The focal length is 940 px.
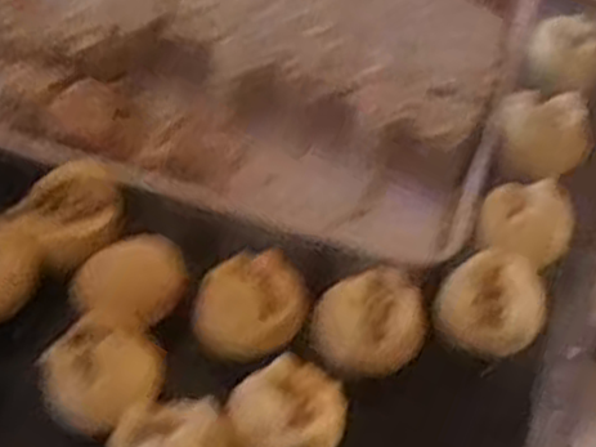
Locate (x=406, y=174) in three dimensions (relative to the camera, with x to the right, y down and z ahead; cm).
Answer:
(9.1, -4.1, 78.9)

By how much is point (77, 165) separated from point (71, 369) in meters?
0.185

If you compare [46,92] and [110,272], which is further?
[46,92]

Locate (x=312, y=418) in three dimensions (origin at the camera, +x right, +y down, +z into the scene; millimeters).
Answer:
(9, 128, 619)

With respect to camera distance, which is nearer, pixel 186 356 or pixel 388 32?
pixel 186 356

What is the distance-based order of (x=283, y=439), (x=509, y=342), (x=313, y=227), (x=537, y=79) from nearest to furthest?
1. (x=283, y=439)
2. (x=509, y=342)
3. (x=313, y=227)
4. (x=537, y=79)

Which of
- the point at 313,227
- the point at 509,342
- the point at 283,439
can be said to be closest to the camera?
the point at 283,439

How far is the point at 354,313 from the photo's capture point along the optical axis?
0.672 meters

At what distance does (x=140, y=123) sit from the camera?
33.38 inches

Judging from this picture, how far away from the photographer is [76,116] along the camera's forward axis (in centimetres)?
80.7

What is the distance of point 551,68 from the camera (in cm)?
86.9

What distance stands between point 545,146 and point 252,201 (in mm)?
260

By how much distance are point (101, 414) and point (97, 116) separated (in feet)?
0.958

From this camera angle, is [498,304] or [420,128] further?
[420,128]

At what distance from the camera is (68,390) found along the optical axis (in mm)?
633

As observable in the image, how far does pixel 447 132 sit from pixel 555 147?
0.343 ft

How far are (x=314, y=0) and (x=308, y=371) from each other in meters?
0.414

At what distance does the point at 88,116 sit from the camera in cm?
81.3

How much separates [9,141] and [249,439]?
0.349m

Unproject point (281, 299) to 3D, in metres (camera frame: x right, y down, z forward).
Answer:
(-0.012, 0.055, 0.678)

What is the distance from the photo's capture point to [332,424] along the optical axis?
2.043 feet

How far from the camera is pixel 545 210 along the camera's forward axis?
0.736 m

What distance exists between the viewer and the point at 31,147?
2.584 ft
